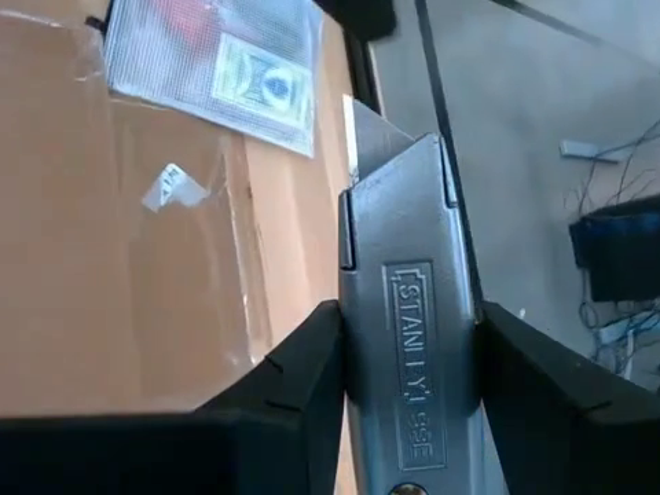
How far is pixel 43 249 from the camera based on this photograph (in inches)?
9.47

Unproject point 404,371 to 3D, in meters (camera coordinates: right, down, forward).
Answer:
(0.015, 0.025, 0.088)

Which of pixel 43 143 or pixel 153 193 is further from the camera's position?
pixel 153 193

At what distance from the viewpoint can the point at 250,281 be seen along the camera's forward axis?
1.343ft

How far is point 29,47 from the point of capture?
0.837 ft

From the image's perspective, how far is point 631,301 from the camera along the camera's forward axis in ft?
6.720

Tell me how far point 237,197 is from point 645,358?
2.682 metres

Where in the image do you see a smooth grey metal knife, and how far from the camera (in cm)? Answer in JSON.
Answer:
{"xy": [411, 310], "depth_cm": 8.9}

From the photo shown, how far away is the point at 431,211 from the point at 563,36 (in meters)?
3.048

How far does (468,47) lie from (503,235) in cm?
88.7

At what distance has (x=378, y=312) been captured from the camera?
0.090 meters

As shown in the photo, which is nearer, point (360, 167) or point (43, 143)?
point (360, 167)

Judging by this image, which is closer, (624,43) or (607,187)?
(607,187)

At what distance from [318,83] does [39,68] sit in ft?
0.935

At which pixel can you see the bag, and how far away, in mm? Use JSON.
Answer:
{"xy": [212, 55], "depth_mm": 416}

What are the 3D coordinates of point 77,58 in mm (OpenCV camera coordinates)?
(-144, -109, 267)

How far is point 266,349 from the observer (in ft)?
1.330

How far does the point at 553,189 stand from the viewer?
7.107 feet

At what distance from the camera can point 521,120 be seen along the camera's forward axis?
212.3cm
